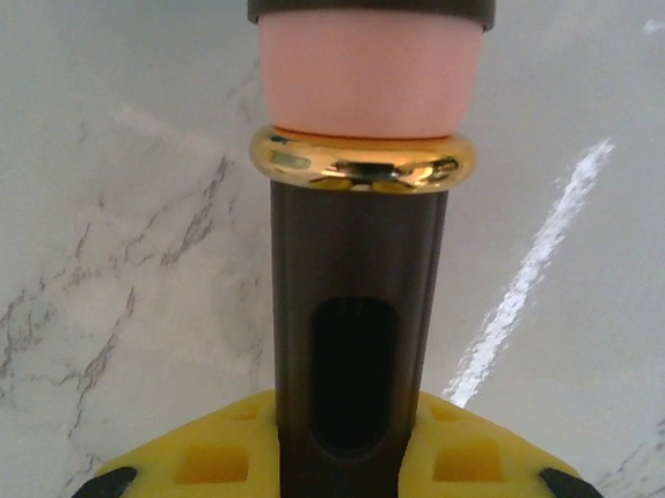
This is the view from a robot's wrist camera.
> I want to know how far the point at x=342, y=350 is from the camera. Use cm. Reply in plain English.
The range from the camera to the point at x=342, y=350 is 6.3 centimetres.
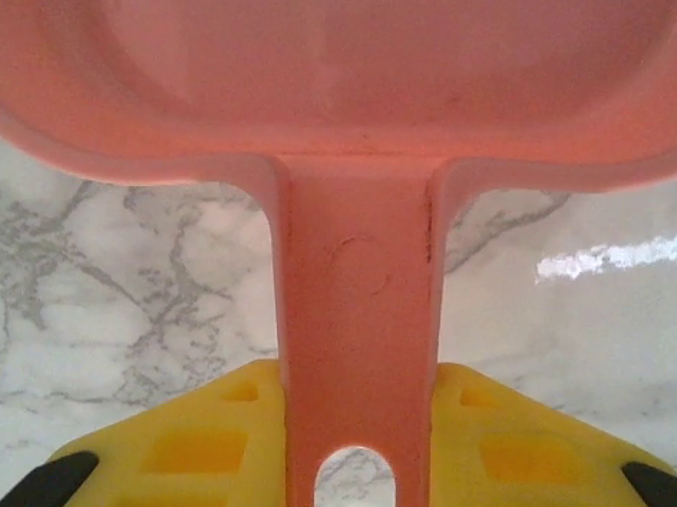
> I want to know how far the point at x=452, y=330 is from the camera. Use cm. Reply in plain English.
The range from the camera to the point at x=452, y=330 is 12.8 centimetres.
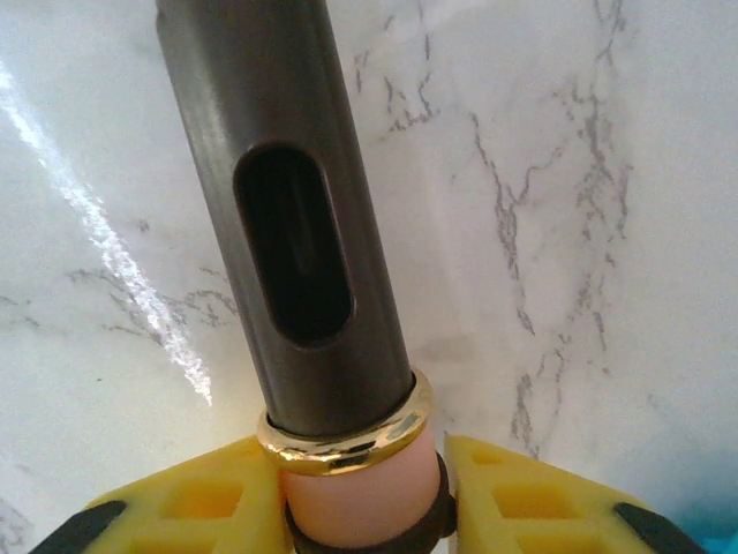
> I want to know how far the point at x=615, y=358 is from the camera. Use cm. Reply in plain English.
The range from the camera to the point at x=615, y=358 is 10.3 centimetres.
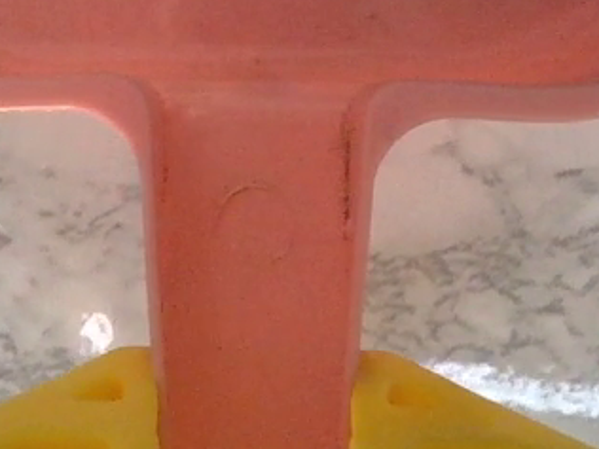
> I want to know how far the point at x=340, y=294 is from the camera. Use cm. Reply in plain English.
The range from the camera to the point at x=340, y=294 is 8.9 centimetres.
